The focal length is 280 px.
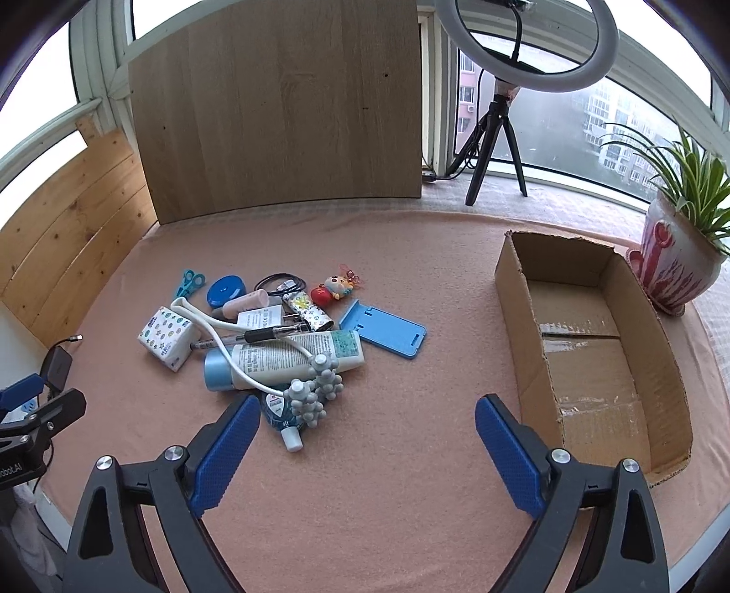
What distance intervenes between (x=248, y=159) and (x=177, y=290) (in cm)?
25.2

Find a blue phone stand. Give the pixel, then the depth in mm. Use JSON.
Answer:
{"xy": [386, 333], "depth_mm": 262}

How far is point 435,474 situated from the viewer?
0.185 m

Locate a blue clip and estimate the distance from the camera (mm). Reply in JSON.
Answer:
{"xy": [190, 283], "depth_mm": 317}

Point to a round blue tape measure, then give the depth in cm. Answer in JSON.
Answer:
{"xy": [226, 290], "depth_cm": 30.5}

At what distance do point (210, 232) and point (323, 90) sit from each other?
0.987 feet

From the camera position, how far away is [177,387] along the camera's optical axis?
0.241 m

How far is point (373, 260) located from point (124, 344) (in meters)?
0.361

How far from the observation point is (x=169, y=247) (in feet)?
1.355

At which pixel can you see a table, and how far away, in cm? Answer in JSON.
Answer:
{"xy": [388, 479], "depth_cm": 18.5}

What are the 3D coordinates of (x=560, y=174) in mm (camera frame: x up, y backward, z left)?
(326, -472, -447)

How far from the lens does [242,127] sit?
1.171ft

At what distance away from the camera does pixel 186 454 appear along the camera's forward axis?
0.064 meters

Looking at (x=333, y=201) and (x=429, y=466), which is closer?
(x=429, y=466)

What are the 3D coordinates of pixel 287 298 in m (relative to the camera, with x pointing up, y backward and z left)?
(0.020, -0.292, 0.084)

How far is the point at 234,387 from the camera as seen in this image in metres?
0.222

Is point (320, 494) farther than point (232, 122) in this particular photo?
No

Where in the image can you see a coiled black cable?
[281,283]

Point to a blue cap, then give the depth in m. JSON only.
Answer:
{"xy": [219, 371], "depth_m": 0.219}

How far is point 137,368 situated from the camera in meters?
0.257

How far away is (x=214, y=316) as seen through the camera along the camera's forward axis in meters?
0.286

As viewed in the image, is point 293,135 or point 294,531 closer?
point 294,531

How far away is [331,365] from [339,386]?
0.029 metres
